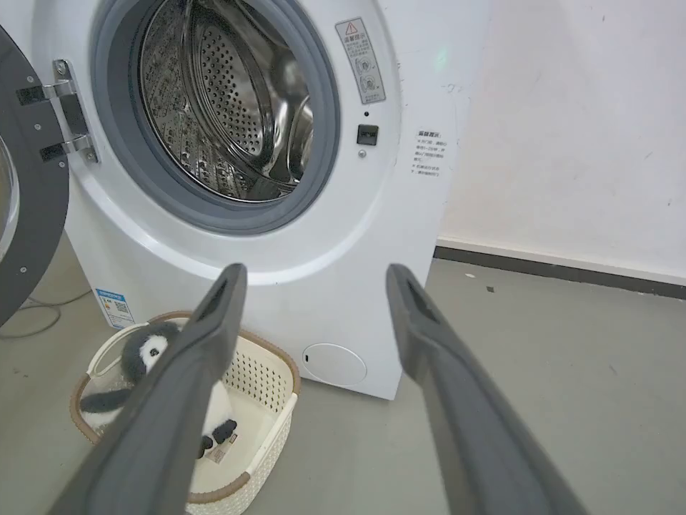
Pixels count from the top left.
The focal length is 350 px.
[request] Need the farther of the white wall @ (604, 129) and the spot at (469, 76) from the camera.
[reply] the white wall @ (604, 129)
[request] Given the spot at (73, 234) and the spot at (567, 110), return the one farther from the camera.
[reply] the spot at (567, 110)
[request] Estimate the distance between the camera and the spot at (166, 186).
[reply] 52.0cm
[request] Distance of the machine @ (296, 272) from the lens?
[reply] 52.6cm
